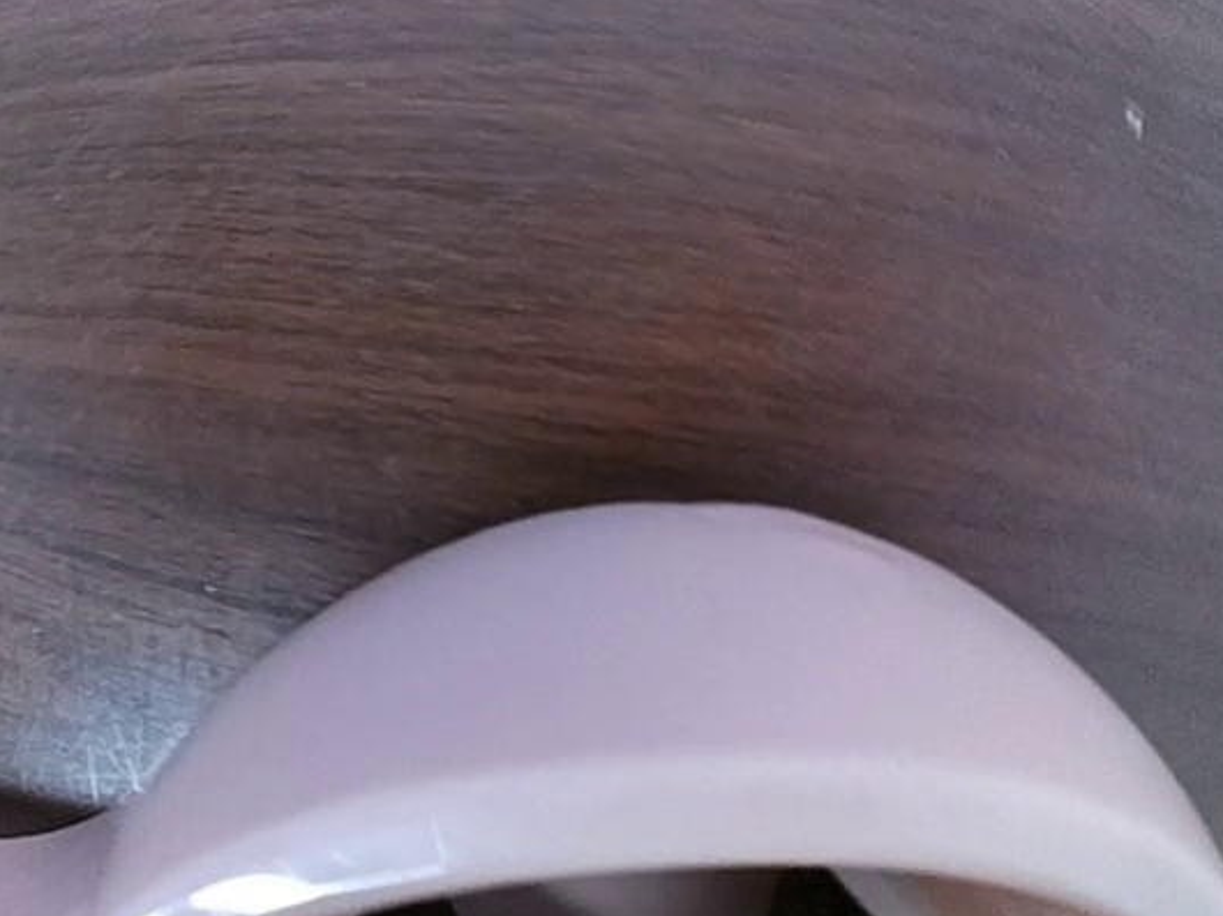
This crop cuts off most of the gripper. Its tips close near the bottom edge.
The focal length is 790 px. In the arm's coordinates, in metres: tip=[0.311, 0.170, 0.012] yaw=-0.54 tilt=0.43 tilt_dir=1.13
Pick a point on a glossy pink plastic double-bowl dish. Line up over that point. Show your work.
Glossy pink plastic double-bowl dish: pixel (610, 711)
Spot straight below the gripper: (610, 908)
Error right in the image ≈ 0.002 m
Error up in the image ≈ 0.039 m
Image right, in the arm's axes = (cos(yaw), sin(yaw)) = (cos(-0.54), sin(-0.54)) = (0.858, -0.514)
Image up, in the arm's axes = (-sin(yaw), cos(yaw)) = (0.514, 0.858)
Move = error right × image right + error up × image up = 0.002 × (0.858, -0.514) + 0.039 × (0.514, 0.858) = (0.022, 0.032) m
Target = tip + move = (0.311, 0.170) + (0.022, 0.032) = (0.333, 0.202) m
Distance to move = √(0.022² + 0.032²) = 0.039 m
Lined up before the move (within 0.02 m)? 0.039 ≥ 0.02, so no
